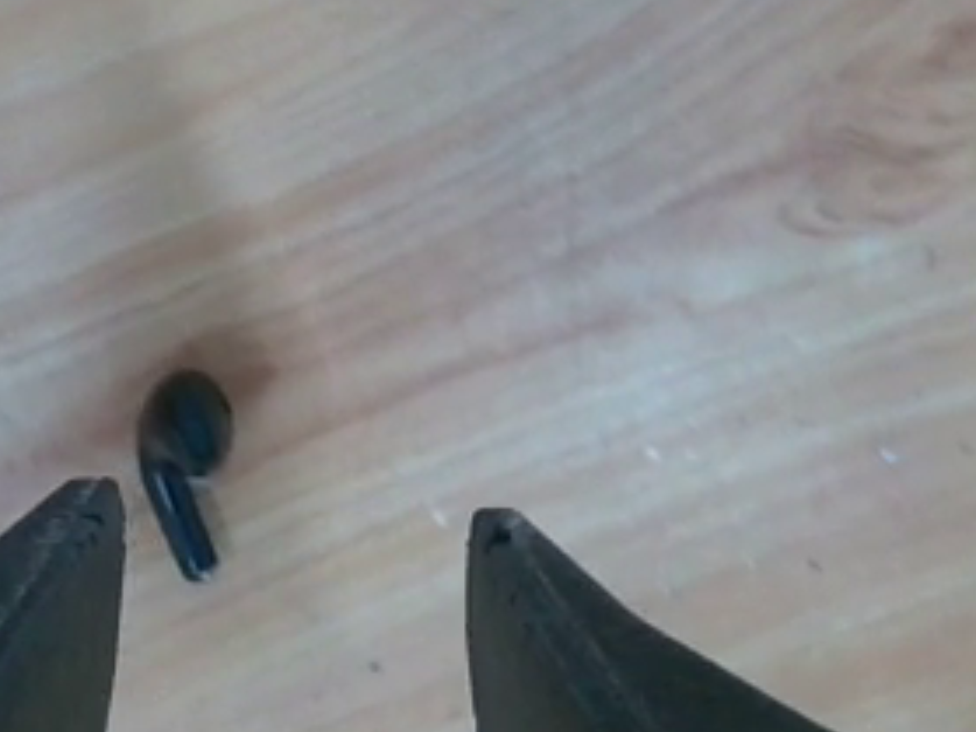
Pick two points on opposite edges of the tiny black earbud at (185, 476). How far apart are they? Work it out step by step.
True span ≈ 3.1 cm
Opposite edges: (185, 373), (185, 576)
Span in pixels = 576 - 373 = 203 px
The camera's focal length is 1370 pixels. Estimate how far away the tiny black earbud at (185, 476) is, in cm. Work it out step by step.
Distance from the camera = focal length * true span / span in pixels = 1370 * 3.1 / 203 = 20.9 cm
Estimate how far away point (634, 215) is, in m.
0.20
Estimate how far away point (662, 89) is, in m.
0.20
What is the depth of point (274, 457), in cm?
20.6
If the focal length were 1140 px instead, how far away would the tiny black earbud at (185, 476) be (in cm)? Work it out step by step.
Distance from the camera = focal length * true span / span in pixels = 1140 * 3.1 / 203 = 17.4 cm
